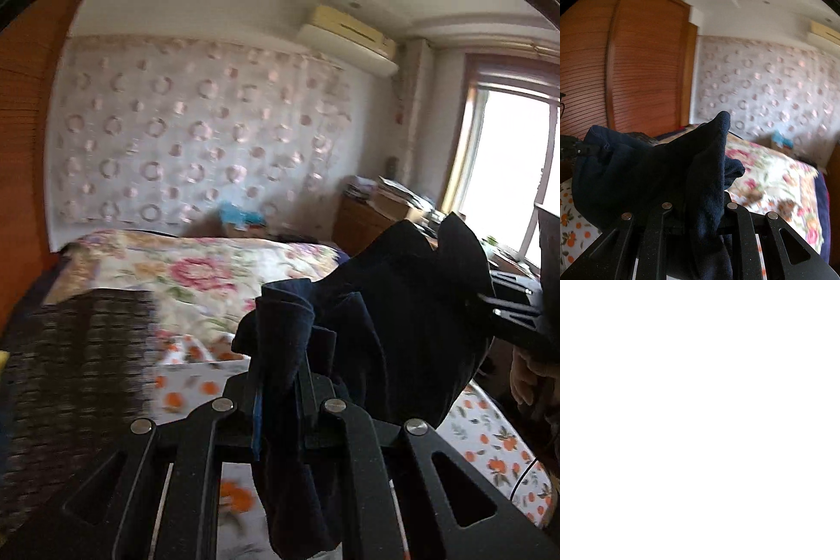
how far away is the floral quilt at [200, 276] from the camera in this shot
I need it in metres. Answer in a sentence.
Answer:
The estimated depth of the floral quilt at [200, 276] from the camera is 1.01m.
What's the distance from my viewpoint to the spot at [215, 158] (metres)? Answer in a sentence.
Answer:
The camera sees the spot at [215, 158] at a depth of 1.73m.
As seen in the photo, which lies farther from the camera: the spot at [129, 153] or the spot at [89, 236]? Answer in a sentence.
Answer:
Of the spot at [129, 153] and the spot at [89, 236], the more remote from the camera is the spot at [129, 153].
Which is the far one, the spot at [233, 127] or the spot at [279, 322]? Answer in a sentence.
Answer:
Between the spot at [233, 127] and the spot at [279, 322], the object deeper in the scene is the spot at [233, 127].
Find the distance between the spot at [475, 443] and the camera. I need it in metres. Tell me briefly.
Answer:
The spot at [475, 443] appears at a camera distance of 0.25m.
